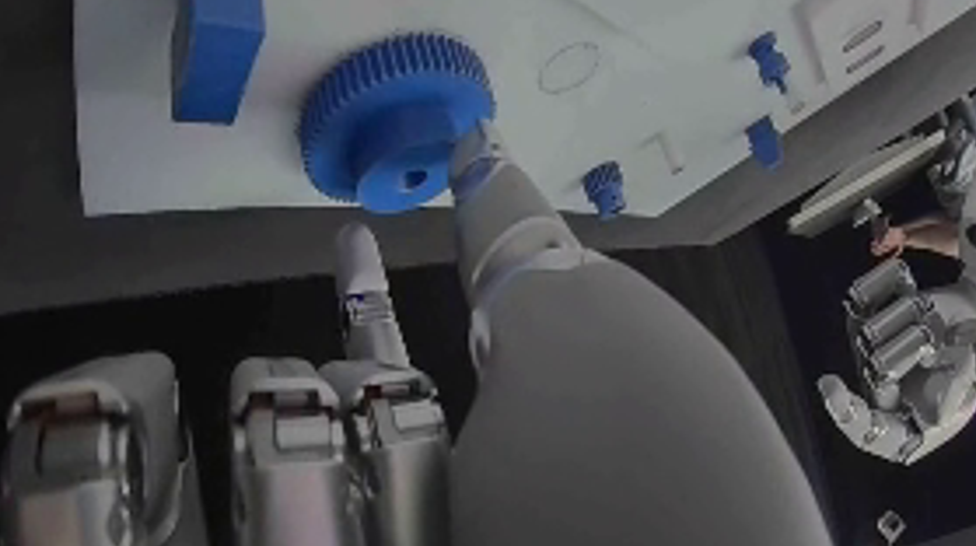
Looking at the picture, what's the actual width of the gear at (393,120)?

5 centimetres.

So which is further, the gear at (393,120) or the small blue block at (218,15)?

The gear.

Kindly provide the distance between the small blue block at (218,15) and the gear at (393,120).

6 centimetres.

